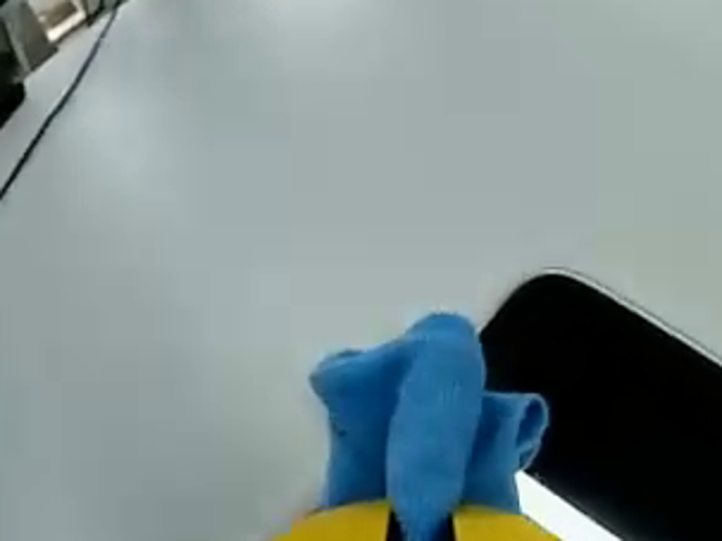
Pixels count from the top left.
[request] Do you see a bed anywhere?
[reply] Nope.
